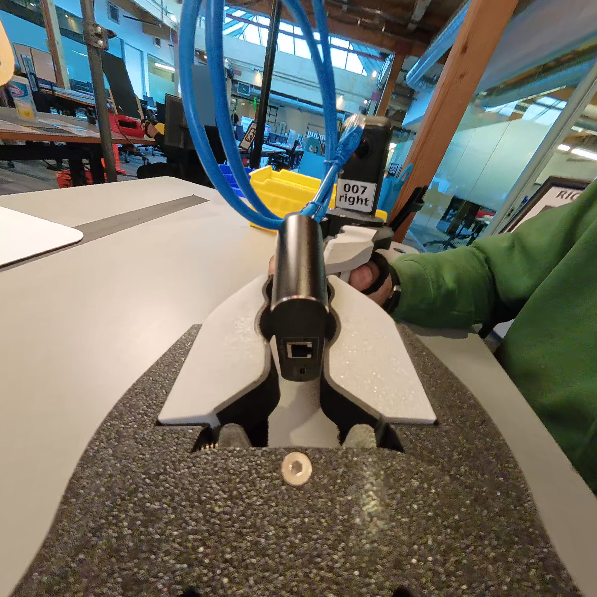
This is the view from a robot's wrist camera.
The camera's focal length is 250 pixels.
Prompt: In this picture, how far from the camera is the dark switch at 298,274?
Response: 95 mm.

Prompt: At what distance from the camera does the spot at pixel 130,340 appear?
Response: 219 mm.

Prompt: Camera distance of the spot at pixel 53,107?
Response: 3650 mm.

